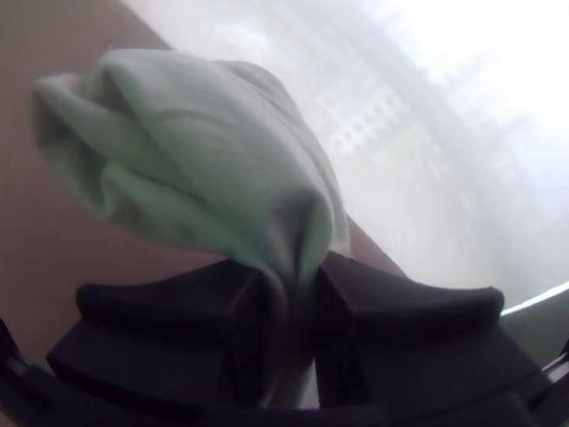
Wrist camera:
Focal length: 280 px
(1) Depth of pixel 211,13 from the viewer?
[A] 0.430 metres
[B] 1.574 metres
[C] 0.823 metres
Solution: A
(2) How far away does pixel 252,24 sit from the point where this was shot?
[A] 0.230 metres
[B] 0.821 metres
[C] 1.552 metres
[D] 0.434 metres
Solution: D
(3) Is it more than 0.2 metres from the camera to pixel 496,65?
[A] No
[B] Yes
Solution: B
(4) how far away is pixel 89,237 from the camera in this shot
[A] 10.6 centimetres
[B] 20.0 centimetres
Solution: B
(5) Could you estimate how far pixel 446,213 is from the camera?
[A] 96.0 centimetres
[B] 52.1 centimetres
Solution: B
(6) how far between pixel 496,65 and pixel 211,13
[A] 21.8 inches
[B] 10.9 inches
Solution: A
